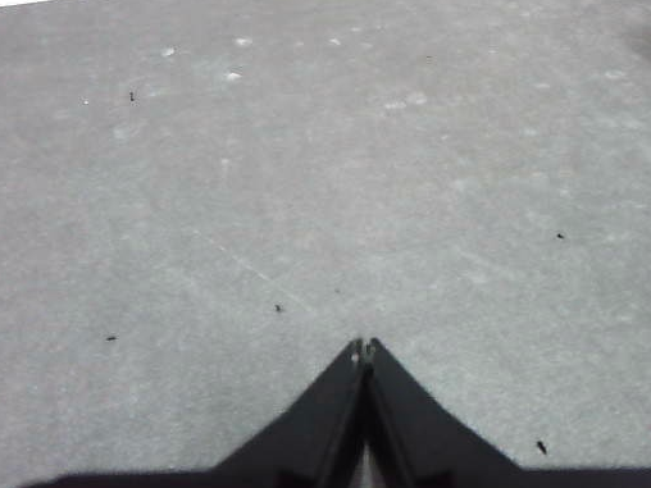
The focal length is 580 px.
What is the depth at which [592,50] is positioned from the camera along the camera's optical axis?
0.465 m

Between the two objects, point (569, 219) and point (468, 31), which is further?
point (468, 31)

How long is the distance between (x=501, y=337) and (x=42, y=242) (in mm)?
240

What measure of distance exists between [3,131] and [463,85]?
0.330 meters

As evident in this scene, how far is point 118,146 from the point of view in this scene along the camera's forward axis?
1.296 feet

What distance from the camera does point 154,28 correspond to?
0.567 meters

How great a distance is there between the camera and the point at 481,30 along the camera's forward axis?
20.27 inches

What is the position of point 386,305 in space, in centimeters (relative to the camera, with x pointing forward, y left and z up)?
(26.4, -2.8, -2.8)

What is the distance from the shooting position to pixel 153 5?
61.9cm

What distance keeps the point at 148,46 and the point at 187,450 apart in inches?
16.42

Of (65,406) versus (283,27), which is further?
(283,27)

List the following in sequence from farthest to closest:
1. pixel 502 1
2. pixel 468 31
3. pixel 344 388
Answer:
pixel 502 1
pixel 468 31
pixel 344 388

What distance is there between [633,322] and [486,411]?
82 mm

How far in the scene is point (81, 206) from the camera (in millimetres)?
344

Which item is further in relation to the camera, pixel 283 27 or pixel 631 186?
pixel 283 27

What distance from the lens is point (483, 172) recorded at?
34.1 centimetres

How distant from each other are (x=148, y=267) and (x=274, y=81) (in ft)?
0.716

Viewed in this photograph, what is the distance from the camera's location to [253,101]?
435 mm

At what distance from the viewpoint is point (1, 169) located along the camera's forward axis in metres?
0.383

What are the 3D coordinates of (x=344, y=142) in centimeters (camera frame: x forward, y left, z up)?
(37.9, -1.2, 6.6)

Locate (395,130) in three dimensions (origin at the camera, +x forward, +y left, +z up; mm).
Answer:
(388, -47, 77)

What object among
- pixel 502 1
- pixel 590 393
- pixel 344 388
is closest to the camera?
pixel 344 388

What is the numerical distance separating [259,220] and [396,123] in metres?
0.131
